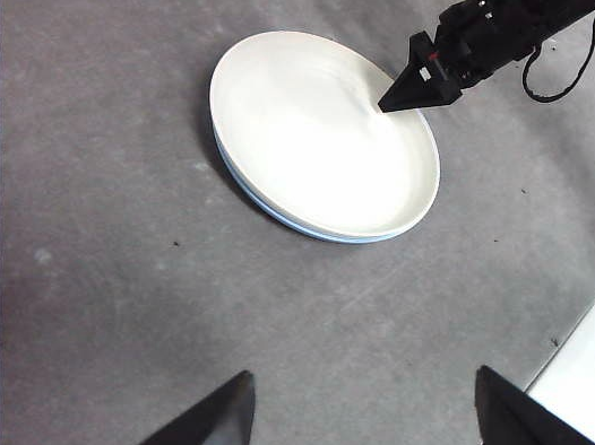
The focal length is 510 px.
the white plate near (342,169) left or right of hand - Left.
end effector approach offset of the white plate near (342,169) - 342 mm.
